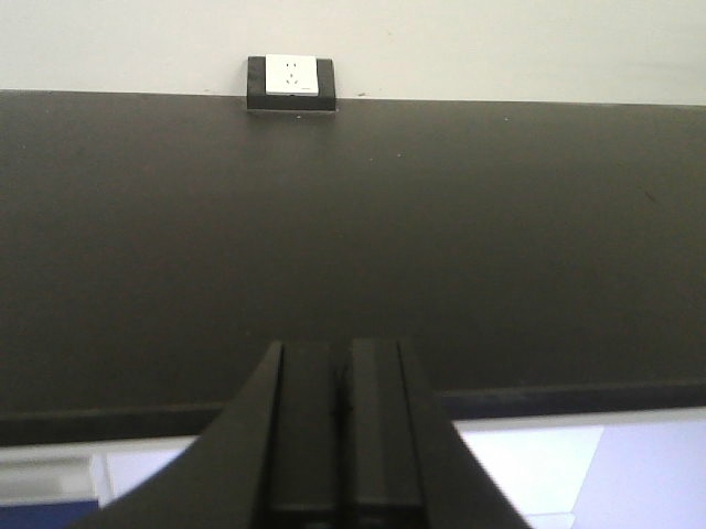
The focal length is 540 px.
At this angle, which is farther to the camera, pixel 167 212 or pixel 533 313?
pixel 167 212

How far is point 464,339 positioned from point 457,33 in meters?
0.734

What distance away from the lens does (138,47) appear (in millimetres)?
912

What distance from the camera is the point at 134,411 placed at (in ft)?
1.014

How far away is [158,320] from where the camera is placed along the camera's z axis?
0.384m

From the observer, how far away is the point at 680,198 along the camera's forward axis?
2.119ft

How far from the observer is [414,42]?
0.960m

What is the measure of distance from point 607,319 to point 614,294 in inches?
1.58

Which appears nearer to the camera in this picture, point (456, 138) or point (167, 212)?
point (167, 212)

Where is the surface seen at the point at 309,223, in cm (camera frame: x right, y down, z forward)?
(-3.0, -1.8, 53.6)

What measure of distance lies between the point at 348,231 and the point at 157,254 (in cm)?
17.5

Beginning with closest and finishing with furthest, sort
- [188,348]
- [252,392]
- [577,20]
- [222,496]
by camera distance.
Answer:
1. [222,496]
2. [252,392]
3. [188,348]
4. [577,20]

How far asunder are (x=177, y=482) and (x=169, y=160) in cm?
63.9

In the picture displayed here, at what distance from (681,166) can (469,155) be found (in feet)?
0.964

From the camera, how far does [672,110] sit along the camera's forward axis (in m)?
1.050

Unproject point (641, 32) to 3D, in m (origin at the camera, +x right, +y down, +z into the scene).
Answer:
(0.554, -0.384, 1.001)

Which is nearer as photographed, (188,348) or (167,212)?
(188,348)

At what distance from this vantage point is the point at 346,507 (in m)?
0.073

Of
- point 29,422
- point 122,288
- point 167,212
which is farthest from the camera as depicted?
point 167,212

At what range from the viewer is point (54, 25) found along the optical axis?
88.0 centimetres

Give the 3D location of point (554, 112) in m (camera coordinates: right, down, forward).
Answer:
(0.384, -0.231, 0.976)

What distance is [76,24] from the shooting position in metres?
0.883

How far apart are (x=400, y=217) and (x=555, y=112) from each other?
0.568 meters
